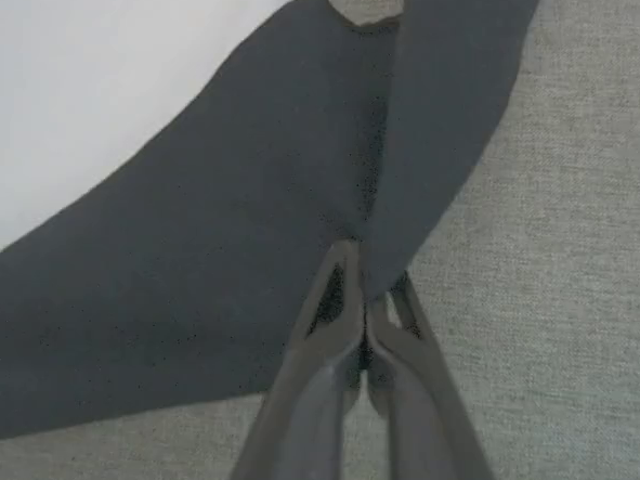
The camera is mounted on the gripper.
Which is closer to where the photo was taken from, the surface at (x=619, y=181) or the surface at (x=123, y=258)?
Answer:
the surface at (x=619, y=181)
How much farther into the scene does the surface at (x=186, y=240) lie than the surface at (x=467, y=165) in cm?
Answer:
2.8 cm
Range to the surface at (x=8, y=245) in cm?
Answer:
20.2 cm
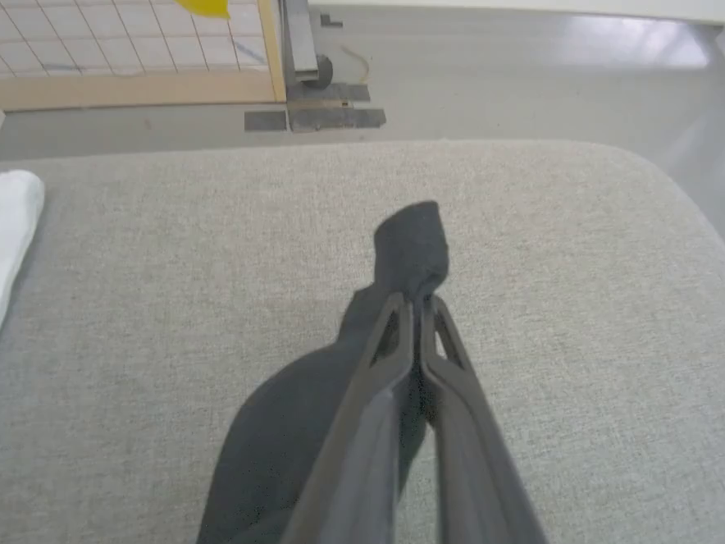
Which is closer to where the photo was taken from, the surface at (x=108, y=285) or the surface at (x=633, y=14)?
Answer:
the surface at (x=108, y=285)
How much farther into the scene does the surface at (x=250, y=246) lie than the surface at (x=64, y=512) in cm?
Answer:
6.0 cm
Range to the surface at (x=187, y=189) in cm?
Answer:
22.9 cm
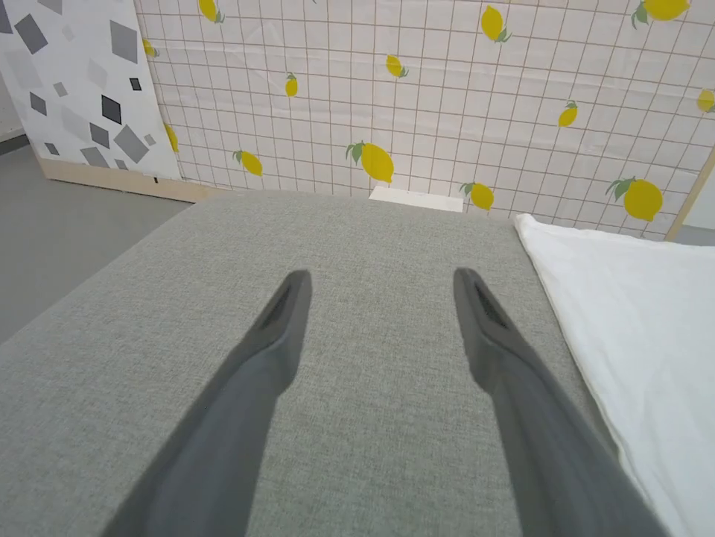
Which is closer to where the photo was taken from, the surface at (x=198, y=149) or the surface at (x=401, y=390)?
Answer:
the surface at (x=401, y=390)
How much farther into the scene does the surface at (x=131, y=236) lie than the surface at (x=154, y=21) in cm?
Answer:
18.1 cm
Range to the surface at (x=555, y=74) in cm?
Answer:
68.1 cm
